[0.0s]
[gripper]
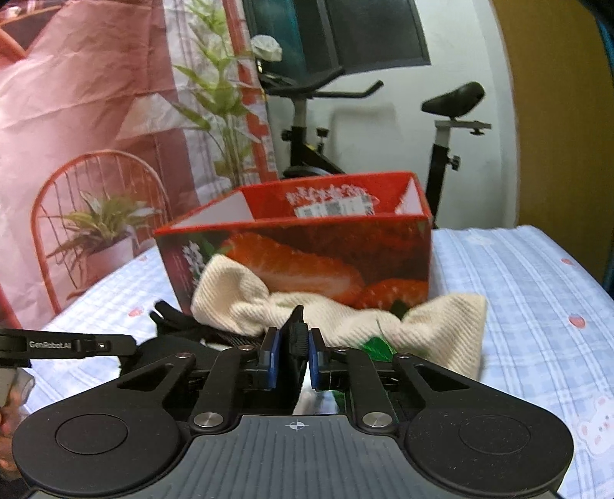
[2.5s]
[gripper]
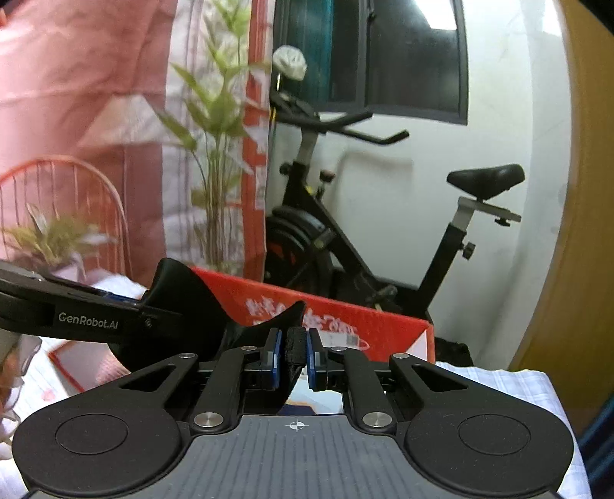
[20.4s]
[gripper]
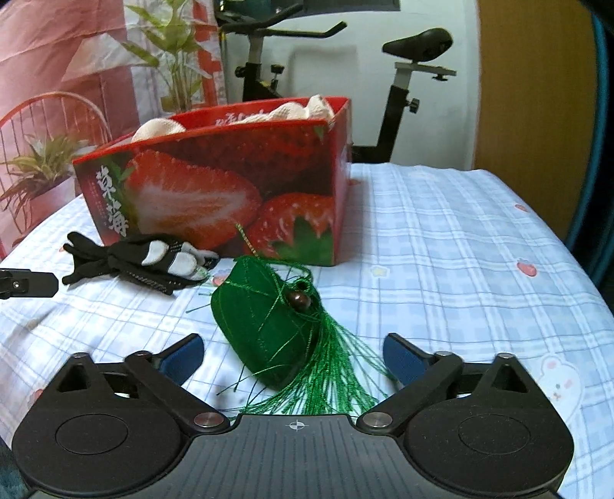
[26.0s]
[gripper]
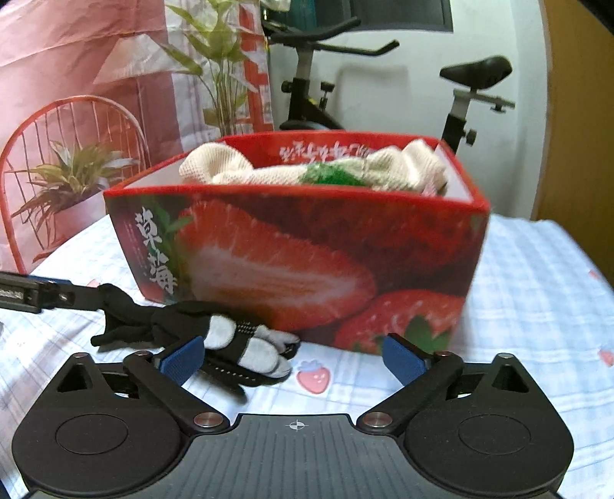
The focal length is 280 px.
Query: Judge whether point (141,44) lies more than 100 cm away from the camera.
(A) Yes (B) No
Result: B
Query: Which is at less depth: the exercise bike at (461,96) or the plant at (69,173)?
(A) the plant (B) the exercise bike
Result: A
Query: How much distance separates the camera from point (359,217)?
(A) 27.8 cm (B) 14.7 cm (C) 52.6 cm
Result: B
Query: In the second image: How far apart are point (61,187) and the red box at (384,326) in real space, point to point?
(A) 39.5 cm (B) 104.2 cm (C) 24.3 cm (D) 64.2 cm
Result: D
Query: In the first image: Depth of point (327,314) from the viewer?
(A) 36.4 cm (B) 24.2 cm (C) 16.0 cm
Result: B
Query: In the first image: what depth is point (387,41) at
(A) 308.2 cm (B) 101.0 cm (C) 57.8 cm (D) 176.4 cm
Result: B
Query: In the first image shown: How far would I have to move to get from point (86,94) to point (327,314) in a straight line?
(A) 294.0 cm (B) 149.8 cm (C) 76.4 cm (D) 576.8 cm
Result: C
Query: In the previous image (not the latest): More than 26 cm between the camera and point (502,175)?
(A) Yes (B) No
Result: A
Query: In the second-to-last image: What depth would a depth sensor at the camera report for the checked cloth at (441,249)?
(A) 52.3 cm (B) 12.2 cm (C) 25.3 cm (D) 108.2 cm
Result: C
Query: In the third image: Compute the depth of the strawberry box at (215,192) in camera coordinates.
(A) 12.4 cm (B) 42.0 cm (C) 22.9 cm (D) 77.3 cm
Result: C
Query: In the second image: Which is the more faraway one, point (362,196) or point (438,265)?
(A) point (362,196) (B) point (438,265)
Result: A
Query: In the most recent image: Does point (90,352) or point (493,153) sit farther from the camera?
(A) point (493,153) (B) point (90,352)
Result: A
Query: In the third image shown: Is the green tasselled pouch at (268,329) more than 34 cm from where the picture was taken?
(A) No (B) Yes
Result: A
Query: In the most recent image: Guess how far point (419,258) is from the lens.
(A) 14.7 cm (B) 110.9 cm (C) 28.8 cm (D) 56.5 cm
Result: A
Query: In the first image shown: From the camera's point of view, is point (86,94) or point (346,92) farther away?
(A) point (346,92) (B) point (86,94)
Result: A
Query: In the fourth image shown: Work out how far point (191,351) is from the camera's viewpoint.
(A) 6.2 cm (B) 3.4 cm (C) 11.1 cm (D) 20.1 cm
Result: C
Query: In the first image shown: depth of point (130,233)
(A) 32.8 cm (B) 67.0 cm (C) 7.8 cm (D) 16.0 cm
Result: B
